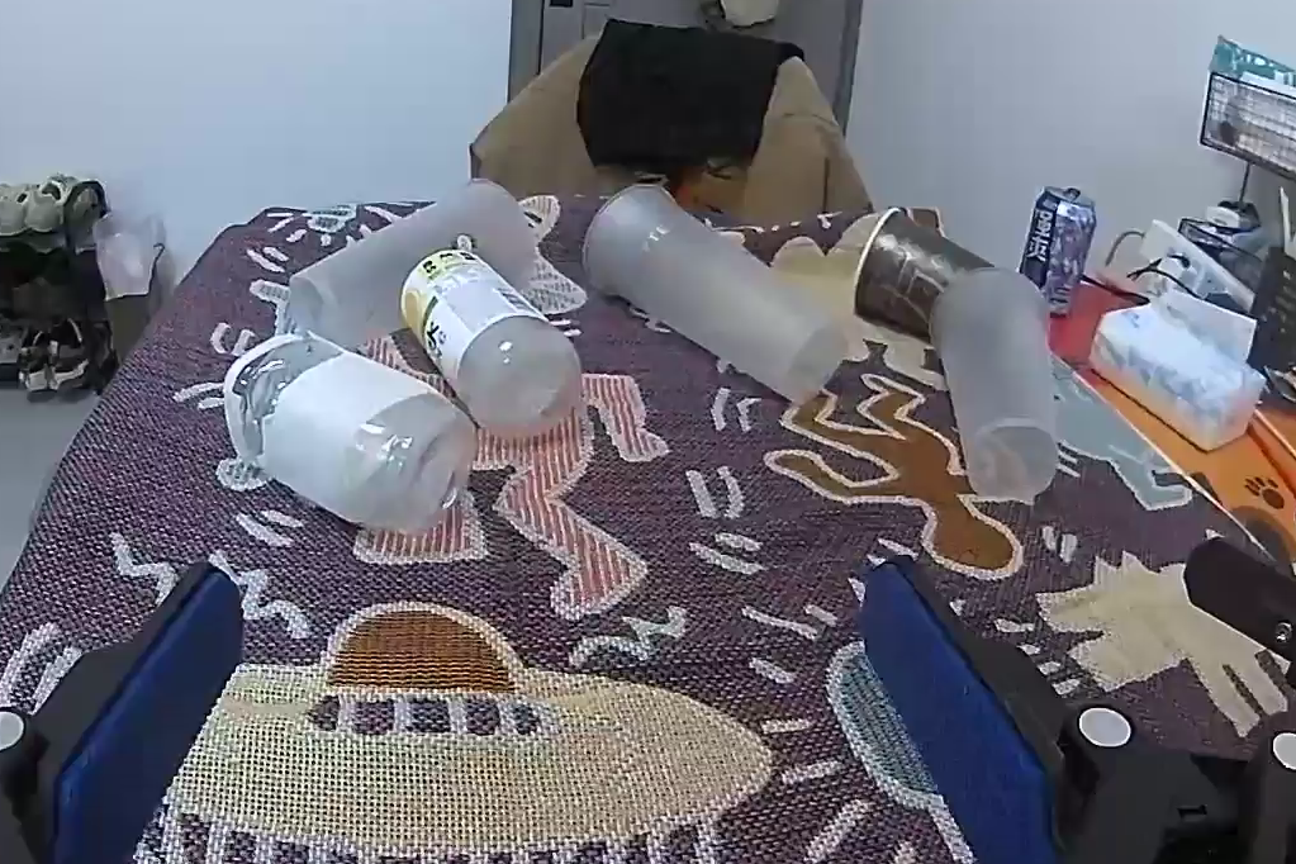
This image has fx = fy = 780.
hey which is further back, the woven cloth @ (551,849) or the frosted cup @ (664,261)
the frosted cup
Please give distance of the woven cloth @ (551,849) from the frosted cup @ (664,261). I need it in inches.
about 15.1 in
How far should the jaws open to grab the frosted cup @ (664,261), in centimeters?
about 7.1 cm
